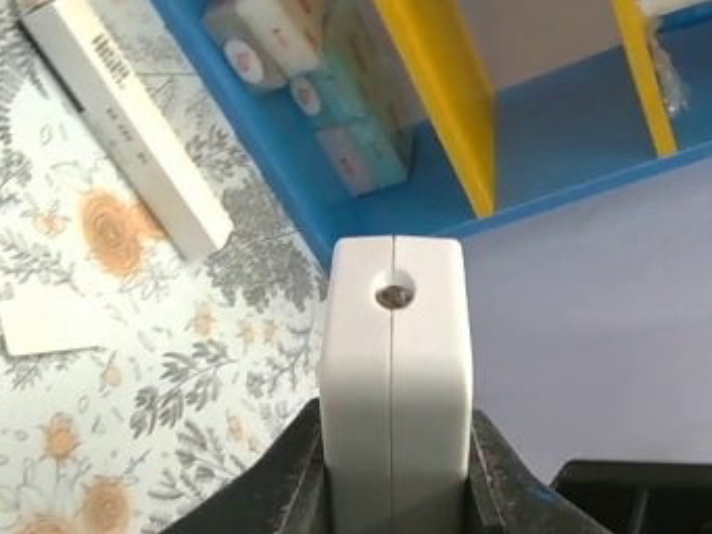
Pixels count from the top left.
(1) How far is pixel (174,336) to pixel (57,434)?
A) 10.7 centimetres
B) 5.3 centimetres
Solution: A
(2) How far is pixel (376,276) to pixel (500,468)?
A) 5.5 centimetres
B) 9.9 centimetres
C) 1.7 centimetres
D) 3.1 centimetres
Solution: D
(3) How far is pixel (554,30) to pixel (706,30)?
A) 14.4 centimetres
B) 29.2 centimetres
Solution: A
